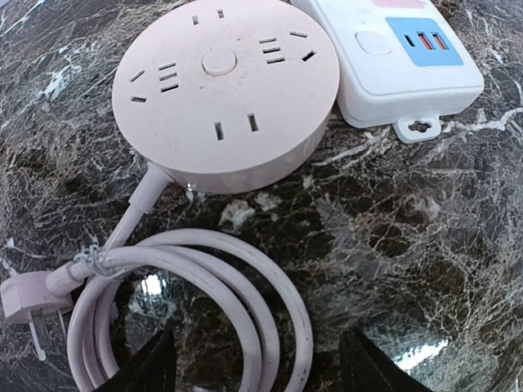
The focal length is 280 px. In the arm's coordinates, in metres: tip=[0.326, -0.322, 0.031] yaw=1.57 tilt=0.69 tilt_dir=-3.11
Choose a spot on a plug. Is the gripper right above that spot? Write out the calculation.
Plug: at (28, 302)
Where the gripper would land: (262, 341)
Error right in the image ≈ -0.096 m
Error up in the image ≈ 0.010 m
Image right, in the arm's axes = (cos(yaw), sin(yaw)) = (cos(1.57), sin(1.57)) = (0.001, 1.000)
Image up, in the arm's axes = (-sin(yaw), cos(yaw)) = (-1.000, 0.001)
Move = error right × image right + error up × image up = -0.096 × (0.001, 1.000) + 0.010 × (-1.000, 0.001) = (-0.010, -0.096) m
New position = tip + move = (0.326, -0.322) + (-0.010, -0.096) = (0.316, -0.418) m
Length of the move = √((-0.010)² + (-0.096)²) = 0.097 m
Lined up (within 0.02 m)? 0.097 ≥ 0.02, so no
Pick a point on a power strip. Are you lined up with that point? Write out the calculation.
Power strip: at (409, 73)
Where the gripper would land: (262, 341)
Error right in the image ≈ 0.068 m
Error up in the image ≈ 0.105 m
Image right, in the arm's axes = (cos(yaw), sin(yaw)) = (cos(1.57), sin(1.57)) = (0.001, 1.000)
Image up, in the arm's axes = (-sin(yaw), cos(yaw)) = (-1.000, 0.001)
Move = error right × image right + error up × image up = 0.068 × (0.001, 1.000) + 0.105 × (-1.000, 0.001) = (-0.105, 0.068) m
New position = tip + move = (0.326, -0.322) + (-0.105, 0.068) = (0.221, -0.254) m
Length of the move = √((-0.105)² + 0.068²) = 0.125 m
Lined up (within 0.02 m)? 0.125 ≥ 0.02, so no
